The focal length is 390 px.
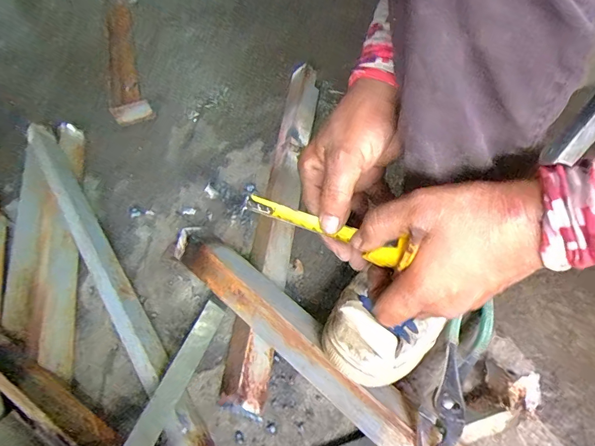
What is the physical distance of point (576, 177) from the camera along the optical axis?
8.23 inches

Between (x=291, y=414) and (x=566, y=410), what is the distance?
28.2 centimetres

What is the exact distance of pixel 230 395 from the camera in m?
0.408

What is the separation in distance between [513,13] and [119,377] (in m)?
0.498

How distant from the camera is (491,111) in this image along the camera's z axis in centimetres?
23.0

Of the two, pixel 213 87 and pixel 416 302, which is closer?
pixel 416 302

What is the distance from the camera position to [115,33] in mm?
692

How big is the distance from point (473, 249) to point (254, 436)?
0.306m

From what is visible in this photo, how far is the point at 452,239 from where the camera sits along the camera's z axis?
0.239 meters

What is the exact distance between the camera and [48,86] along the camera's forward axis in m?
0.541

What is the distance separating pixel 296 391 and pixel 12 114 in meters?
0.567

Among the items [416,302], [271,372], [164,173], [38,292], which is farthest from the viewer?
[164,173]

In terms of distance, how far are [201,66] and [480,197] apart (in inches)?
25.86

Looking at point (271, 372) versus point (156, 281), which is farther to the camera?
point (156, 281)

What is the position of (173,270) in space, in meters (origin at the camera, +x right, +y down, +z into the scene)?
(-0.164, 0.063, 0.520)

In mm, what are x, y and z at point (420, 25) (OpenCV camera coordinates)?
(60, -96, 191)

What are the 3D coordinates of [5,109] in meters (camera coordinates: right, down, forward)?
(-0.411, -0.159, 0.553)

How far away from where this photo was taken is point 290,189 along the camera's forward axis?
552 millimetres

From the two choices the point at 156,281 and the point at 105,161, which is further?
the point at 105,161

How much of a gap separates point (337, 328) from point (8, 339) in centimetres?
38.2

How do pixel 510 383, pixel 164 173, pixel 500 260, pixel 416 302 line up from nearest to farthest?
pixel 500 260
pixel 416 302
pixel 510 383
pixel 164 173

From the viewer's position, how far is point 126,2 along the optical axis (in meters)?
0.762

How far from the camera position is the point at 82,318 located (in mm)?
507
